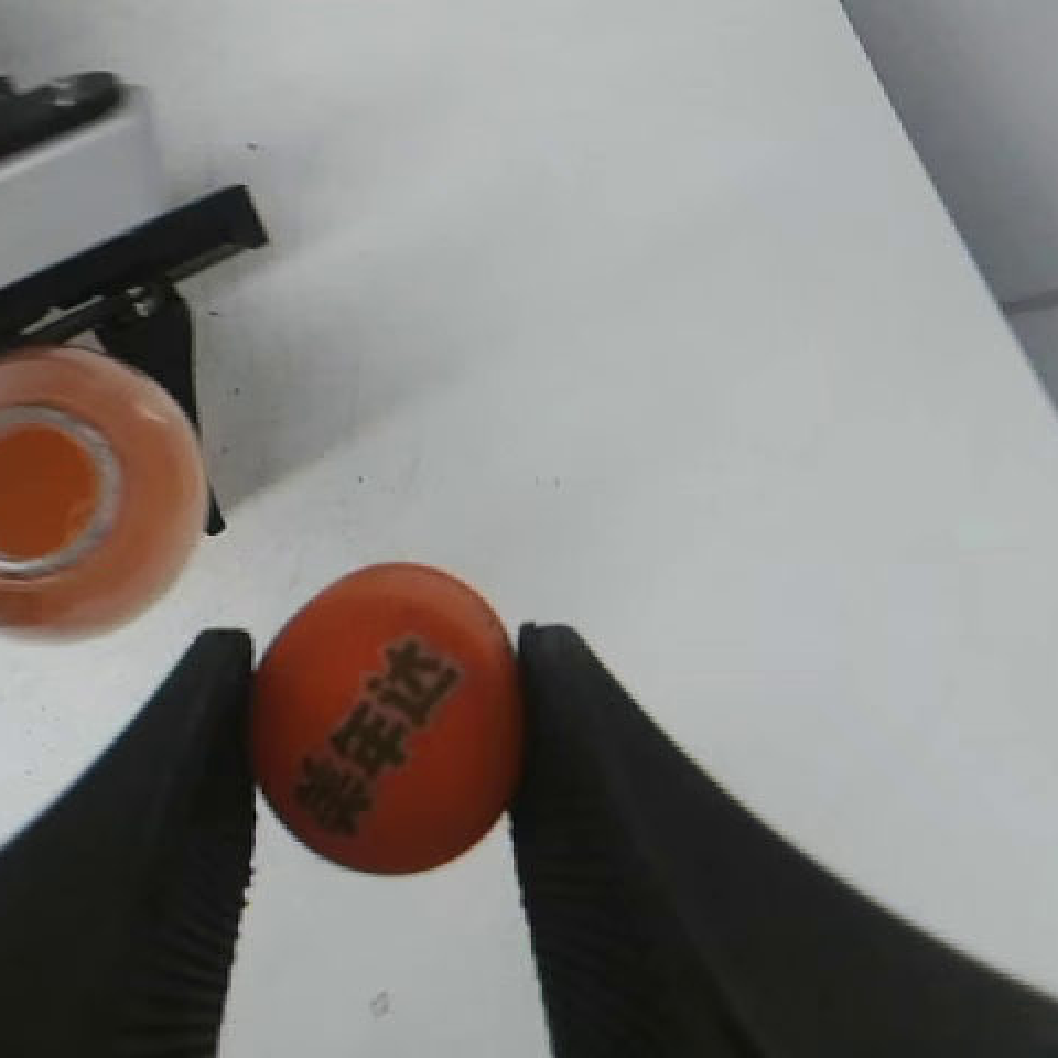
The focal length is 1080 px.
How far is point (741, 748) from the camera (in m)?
0.435
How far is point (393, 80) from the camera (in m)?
0.417
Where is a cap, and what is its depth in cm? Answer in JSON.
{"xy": [386, 715], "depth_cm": 10.6}
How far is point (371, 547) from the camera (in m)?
0.409
